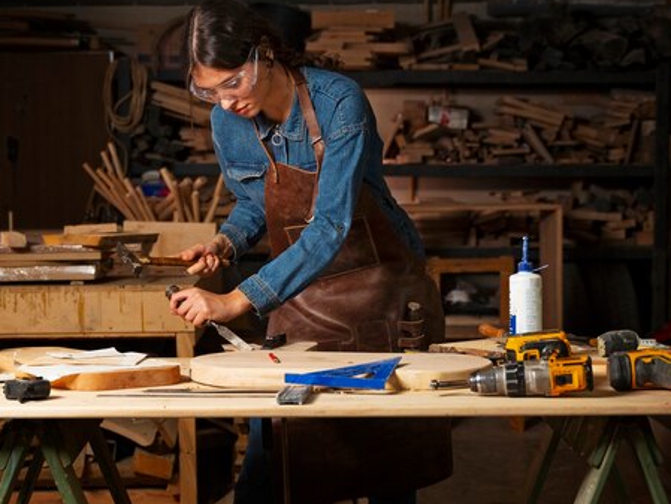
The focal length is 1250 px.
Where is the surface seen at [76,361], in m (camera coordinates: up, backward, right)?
(-0.27, -3.10, -0.64)

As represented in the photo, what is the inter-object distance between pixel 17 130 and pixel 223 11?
6160 mm

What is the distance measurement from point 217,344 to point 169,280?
1725 mm

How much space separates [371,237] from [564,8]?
5546mm

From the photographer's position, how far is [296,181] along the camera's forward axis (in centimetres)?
344

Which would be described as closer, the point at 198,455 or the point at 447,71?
the point at 198,455

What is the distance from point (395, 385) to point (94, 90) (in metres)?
6.41

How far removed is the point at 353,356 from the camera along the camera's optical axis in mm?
3067

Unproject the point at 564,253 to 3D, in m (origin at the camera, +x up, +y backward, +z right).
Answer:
(-0.01, -8.49, 1.56)

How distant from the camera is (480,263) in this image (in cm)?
707

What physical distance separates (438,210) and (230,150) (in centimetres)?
410

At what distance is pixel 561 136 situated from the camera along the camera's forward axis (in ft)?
28.2

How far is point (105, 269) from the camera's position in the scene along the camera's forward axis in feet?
15.8

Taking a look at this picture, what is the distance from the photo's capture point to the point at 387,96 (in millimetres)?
8919

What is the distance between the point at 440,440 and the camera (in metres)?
3.33

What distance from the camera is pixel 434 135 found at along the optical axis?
8638mm

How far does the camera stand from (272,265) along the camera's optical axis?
10.1 feet

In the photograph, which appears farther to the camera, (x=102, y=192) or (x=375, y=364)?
(x=102, y=192)

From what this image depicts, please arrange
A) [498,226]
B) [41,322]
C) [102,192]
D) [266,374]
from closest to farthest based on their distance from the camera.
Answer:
[266,374] → [41,322] → [102,192] → [498,226]

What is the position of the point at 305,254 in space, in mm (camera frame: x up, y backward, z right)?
(-7, -3110, -74)

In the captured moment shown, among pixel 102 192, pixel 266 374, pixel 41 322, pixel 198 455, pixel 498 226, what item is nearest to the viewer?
pixel 266 374

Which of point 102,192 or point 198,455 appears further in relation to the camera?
point 102,192

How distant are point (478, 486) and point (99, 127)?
4.30m
